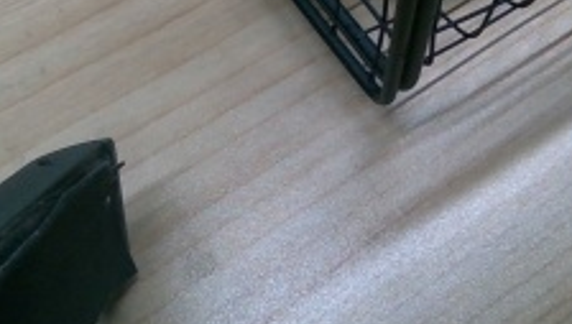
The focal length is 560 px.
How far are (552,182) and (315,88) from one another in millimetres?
49

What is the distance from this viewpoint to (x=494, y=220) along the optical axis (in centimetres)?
9.8

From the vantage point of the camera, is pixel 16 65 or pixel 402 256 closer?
pixel 402 256

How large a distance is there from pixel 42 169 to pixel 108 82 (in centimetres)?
4.5

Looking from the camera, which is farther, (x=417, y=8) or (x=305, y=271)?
(x=305, y=271)

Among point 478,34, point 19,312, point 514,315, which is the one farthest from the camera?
point 478,34

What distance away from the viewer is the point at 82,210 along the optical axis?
7.5 centimetres

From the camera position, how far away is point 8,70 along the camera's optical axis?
0.395ft

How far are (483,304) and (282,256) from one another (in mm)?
36

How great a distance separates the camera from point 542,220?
0.10 meters

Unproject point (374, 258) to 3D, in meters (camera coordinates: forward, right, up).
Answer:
(0.098, 0.016, -0.017)

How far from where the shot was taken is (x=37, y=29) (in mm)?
124

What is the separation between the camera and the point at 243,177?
106 millimetres

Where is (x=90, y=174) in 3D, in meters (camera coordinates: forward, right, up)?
(0.077, -0.026, -0.002)

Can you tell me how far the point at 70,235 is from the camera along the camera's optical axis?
0.241 ft

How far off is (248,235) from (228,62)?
38 millimetres

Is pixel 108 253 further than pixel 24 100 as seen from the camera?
No

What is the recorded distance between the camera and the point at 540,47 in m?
0.11

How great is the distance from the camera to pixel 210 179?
106 mm

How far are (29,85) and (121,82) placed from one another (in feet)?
0.06

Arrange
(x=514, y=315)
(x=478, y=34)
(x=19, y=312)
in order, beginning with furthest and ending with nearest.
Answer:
1. (x=478, y=34)
2. (x=514, y=315)
3. (x=19, y=312)

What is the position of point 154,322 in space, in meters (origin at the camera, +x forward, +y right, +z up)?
(0.097, -0.022, -0.027)

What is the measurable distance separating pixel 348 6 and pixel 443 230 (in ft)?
0.17
